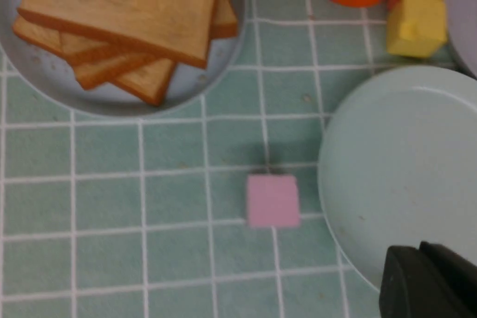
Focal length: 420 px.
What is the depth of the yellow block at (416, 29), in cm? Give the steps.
Real size ≈ 4.5 cm
Opposite edges: (387, 29), (446, 29)
Size in pixels = 446 - 387 = 59 px
Depth = focal length * real size / size in pixels = 420 * 4.5 / 59 = 32.0 cm
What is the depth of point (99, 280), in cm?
28.7
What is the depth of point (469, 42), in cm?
37.0
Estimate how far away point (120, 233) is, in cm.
29.6
